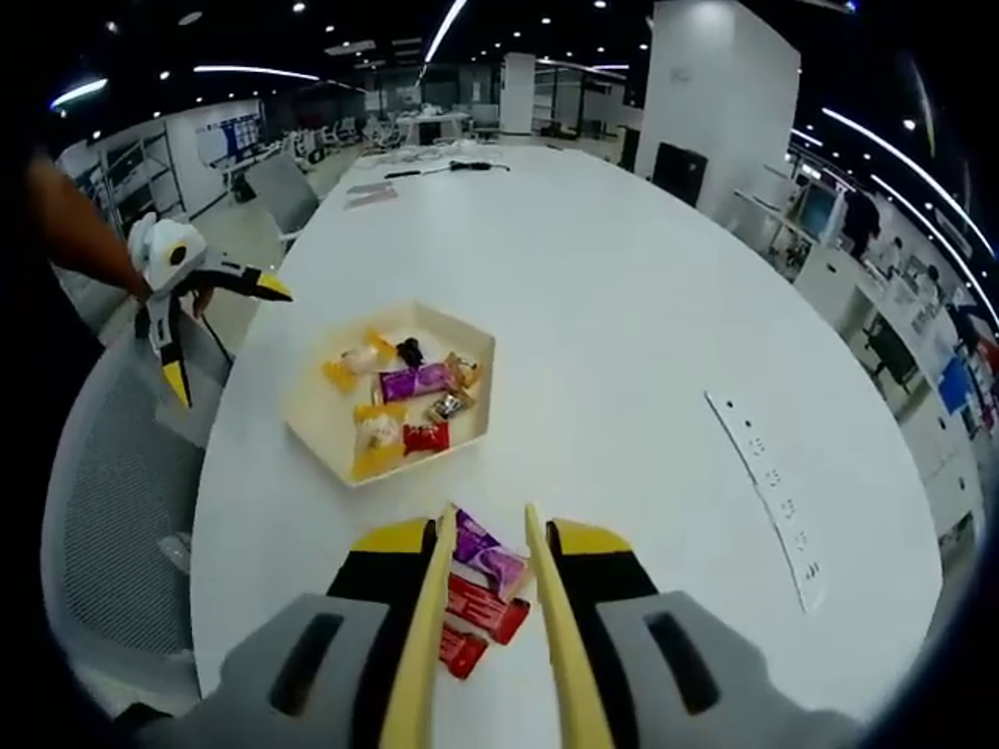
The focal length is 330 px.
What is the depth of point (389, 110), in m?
4.501
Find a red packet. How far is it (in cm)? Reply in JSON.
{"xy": [473, 601], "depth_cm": 18.8}
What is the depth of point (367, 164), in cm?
111.6
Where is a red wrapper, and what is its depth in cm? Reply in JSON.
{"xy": [431, 437], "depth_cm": 26.8}
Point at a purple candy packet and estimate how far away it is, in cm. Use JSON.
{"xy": [434, 378], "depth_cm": 30.5}
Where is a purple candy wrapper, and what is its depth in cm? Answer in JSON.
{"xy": [479, 553], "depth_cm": 20.8}
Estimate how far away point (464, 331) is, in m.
0.345
